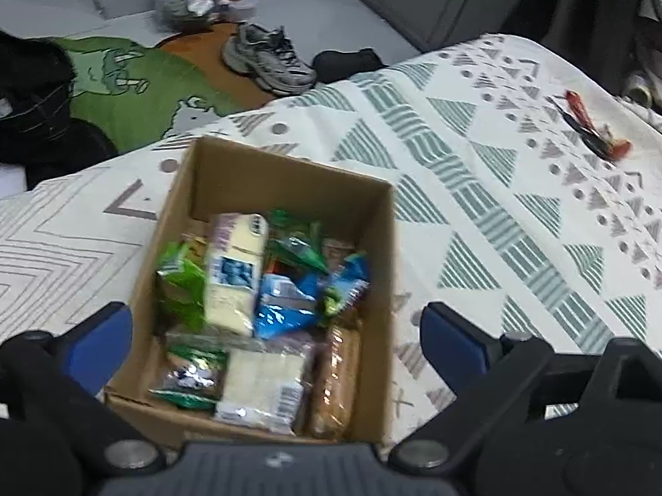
For a person standing where the camera is and facing the same way, which hand, right or left, is nearer to the brown cardboard box at (x=222, y=176)?
Left.
To bring the brown cardboard box at (x=222, y=176) to the middle of the view, should the image content be dragged right or left?
Right.
Say the green snack packet at (x=181, y=276) is blown leftward. Does it drift toward the middle or the edge of the image?
The edge.
